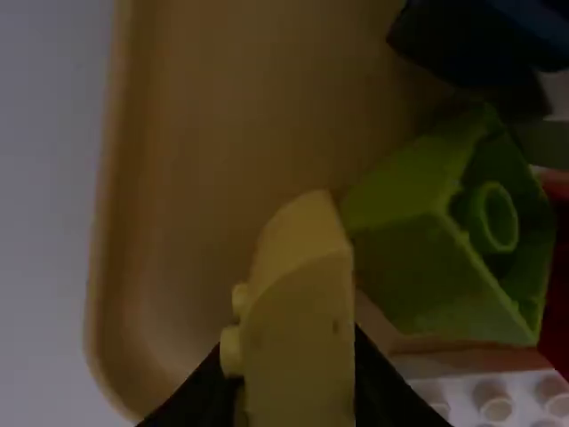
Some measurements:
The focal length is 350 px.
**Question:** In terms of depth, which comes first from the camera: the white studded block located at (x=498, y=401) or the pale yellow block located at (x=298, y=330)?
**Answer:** the pale yellow block

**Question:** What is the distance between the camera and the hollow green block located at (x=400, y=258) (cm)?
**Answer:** 6.1 centimeters

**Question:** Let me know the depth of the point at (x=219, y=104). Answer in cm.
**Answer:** 7.4 centimeters

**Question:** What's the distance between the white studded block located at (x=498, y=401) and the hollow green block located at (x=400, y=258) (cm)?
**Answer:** 6.2 centimeters

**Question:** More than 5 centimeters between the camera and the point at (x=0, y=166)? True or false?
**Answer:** true

